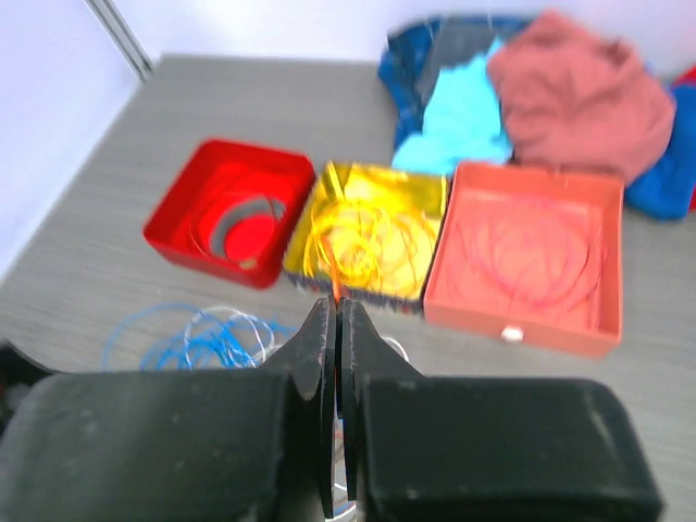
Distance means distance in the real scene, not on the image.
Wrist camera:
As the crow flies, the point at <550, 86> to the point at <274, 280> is 0.404 metres.
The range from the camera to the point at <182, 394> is 0.033 metres.
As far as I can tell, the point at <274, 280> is 0.546 metres from the camera.
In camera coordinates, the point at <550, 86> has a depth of 0.489 metres.
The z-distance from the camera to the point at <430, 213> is 0.553 metres.
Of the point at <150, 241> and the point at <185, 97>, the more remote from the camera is the point at <185, 97>.
